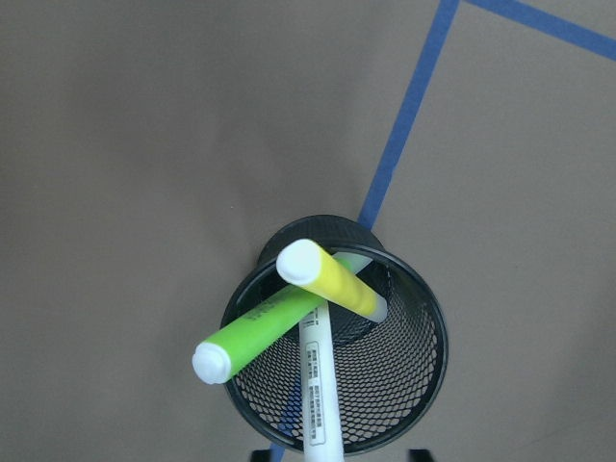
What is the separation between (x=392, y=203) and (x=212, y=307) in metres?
0.124

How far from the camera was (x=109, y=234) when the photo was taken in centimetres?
26.2

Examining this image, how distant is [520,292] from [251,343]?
19.4 centimetres

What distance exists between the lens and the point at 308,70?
0.806 ft

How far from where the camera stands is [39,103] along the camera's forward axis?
0.249m

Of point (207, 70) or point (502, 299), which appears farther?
point (502, 299)

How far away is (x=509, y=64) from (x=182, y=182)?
19.4 centimetres

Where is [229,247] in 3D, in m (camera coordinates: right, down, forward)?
(-0.046, 0.009, 0.264)

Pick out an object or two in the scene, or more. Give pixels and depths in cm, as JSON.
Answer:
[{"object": "white-bodied pen", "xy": [318, 386], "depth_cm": 17.1}, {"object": "yellow pen", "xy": [332, 279], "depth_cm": 15.3}, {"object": "green pen", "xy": [261, 332], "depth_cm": 14.8}]

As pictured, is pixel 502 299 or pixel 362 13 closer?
pixel 362 13

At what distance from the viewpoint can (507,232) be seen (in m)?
0.263

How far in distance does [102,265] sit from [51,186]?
0.053 metres

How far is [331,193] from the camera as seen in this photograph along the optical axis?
258 millimetres

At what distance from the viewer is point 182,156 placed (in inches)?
10.00

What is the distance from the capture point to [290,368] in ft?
0.770

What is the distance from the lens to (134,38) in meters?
0.242

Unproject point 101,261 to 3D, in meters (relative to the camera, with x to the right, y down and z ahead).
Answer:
(-0.122, 0.017, 0.265)
